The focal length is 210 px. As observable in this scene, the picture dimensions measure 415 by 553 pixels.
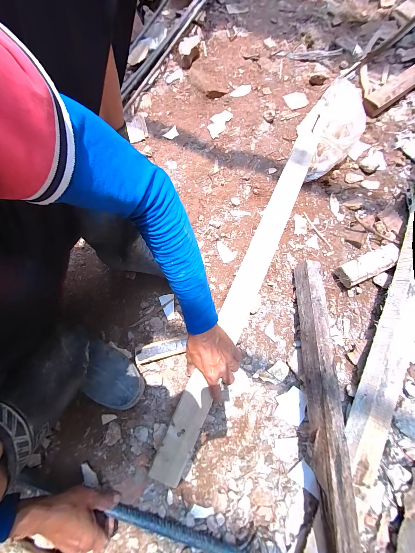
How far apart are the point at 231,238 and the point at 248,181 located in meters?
0.194

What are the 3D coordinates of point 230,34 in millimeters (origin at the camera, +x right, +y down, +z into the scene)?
(90, -953, 833)

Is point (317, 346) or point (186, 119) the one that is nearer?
point (317, 346)

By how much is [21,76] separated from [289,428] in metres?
0.630

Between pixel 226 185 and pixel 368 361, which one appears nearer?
pixel 368 361

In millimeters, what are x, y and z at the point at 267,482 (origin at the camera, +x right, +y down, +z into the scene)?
(123, 421, 431)

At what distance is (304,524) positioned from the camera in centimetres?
42.2

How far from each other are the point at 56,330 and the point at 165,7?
1320mm

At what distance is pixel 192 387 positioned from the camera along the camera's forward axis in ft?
1.357

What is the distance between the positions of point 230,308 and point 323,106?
2.344ft

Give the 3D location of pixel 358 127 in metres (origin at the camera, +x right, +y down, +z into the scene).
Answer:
(0.420, -0.415, 0.587)

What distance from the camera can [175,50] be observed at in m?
0.765

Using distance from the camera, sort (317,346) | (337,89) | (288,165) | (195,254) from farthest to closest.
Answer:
(337,89) > (288,165) > (317,346) > (195,254)

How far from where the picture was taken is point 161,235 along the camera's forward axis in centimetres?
27.3

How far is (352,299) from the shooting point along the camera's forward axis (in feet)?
1.742

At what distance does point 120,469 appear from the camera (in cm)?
44.2

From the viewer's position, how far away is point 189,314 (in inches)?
13.83

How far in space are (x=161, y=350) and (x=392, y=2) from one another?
1.569m

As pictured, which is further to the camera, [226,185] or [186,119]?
[186,119]

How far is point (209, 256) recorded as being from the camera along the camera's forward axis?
561mm

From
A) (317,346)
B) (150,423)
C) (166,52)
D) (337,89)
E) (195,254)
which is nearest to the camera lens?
(195,254)

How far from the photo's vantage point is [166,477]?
0.374 metres

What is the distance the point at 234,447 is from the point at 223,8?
1.522m
